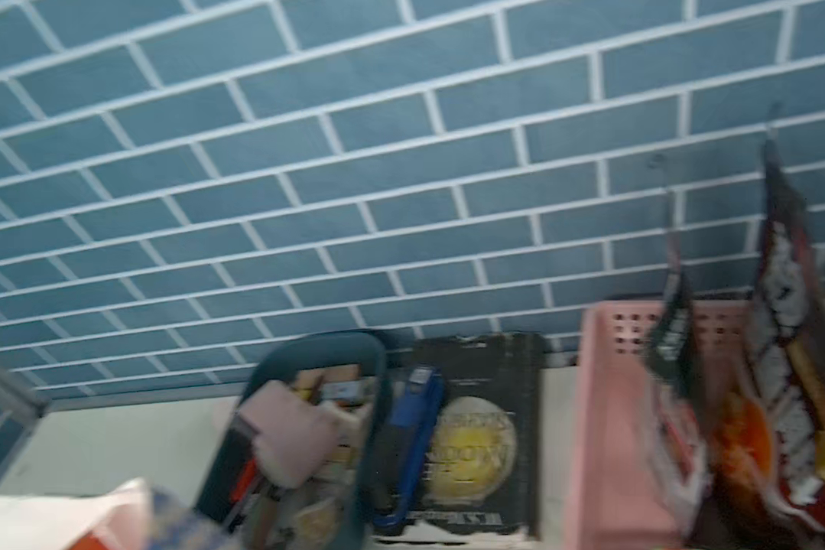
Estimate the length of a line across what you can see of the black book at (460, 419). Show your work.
Actual size ≈ 21.5 cm
Edges: (457, 544), (463, 338)
Size in the image = √((463 − 457)² + (544 − 338)²) = 206 px
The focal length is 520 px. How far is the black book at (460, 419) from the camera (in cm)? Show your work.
Distance = focal length × actual size ÷ size in the image = 520 × 21.5 ÷ 206 = 54.3 cm
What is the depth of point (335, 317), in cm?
60.5
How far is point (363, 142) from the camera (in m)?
0.44
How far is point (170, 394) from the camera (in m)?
0.71
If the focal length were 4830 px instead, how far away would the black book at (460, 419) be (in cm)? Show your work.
Distance = focal length × actual size ÷ size in the image = 4830 × 21.5 ÷ 206 = 504.1 cm
